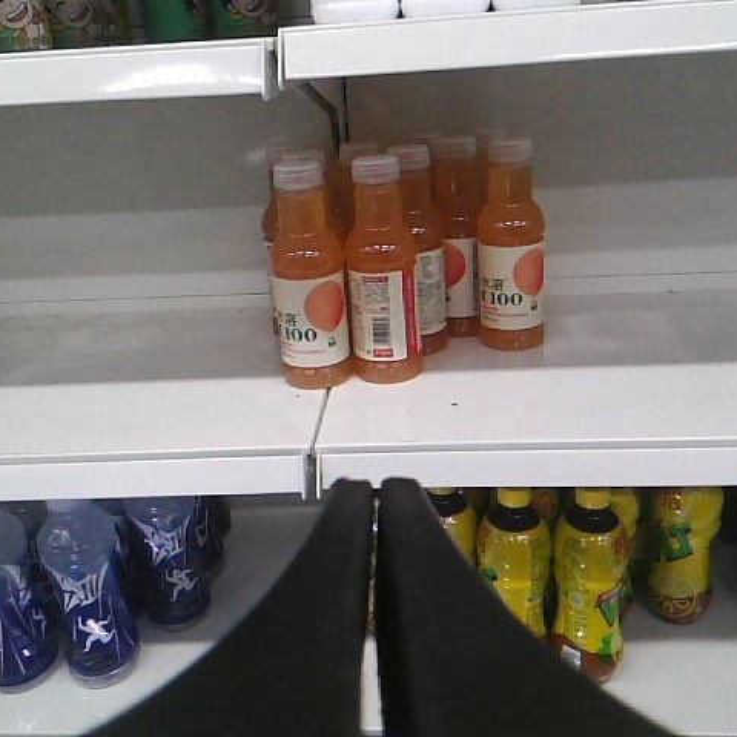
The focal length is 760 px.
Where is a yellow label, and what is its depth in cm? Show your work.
Pixel: (590, 561)
Edges: (558, 586), (620, 587)
Size in the image = sqrt((620 - 558)**2 + (587 - 586)**2) = 62 px
Real size ~ 5.3 cm
Distance = focal length * real size / size in the image = 760 * 5.3 / 62 = 65.0 cm
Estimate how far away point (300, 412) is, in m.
0.640
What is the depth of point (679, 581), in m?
0.758
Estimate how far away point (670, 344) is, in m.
0.714
